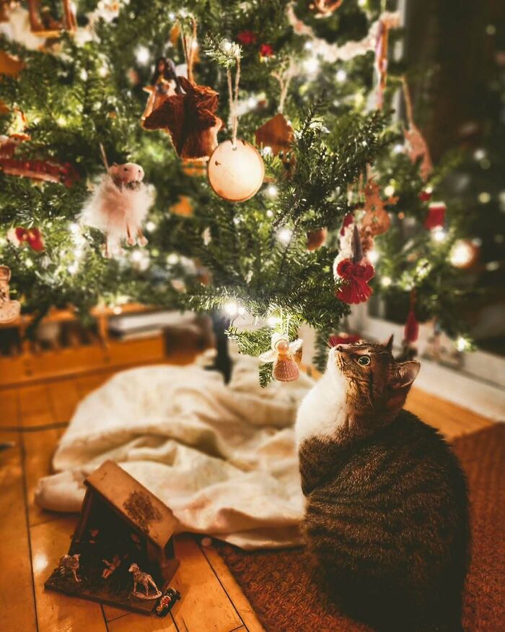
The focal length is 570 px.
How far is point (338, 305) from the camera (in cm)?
67.4
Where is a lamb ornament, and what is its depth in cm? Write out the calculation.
Location: (119, 206)
Edges: (110, 256), (127, 162)
Size in the image = √((127 - 110)² + (256 - 162)²) = 96 px
Physical size ≈ 12.0 cm
Distance from the camera = focal length · physical size / size in the image = 570 · 12.0 / 96 = 71.2 cm
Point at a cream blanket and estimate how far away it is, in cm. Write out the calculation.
Location: (193, 450)
Edges: (68, 428), (297, 467)
Size in the image = √((297 - 68)² + (467 - 428)²) = 232 px
Physical size ≈ 40.3 cm
Distance from the camera = focal length · physical size / size in the image = 570 · 40.3 / 232 = 99.0 cm
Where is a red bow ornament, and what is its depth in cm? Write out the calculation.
Location: (354, 281)
Edges: (353, 304), (354, 263)
Size in the image = √((354 - 353)² + (304 - 263)²) = 41 px
Physical size ≈ 4.8 cm
Distance from the camera = focal length · physical size / size in the image = 570 · 4.8 / 41 = 66.7 cm
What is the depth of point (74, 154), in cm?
74.9
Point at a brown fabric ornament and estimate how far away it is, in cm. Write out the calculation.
Location: (189, 120)
Edges: (180, 76), (197, 158)
Size in the image = √((197 - 180)² + (158 - 76)²) = 84 px
Physical size ≈ 9.6 cm
Distance from the camera = focal length · physical size / size in the image = 570 · 9.6 / 84 = 65.1 cm
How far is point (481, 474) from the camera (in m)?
0.97
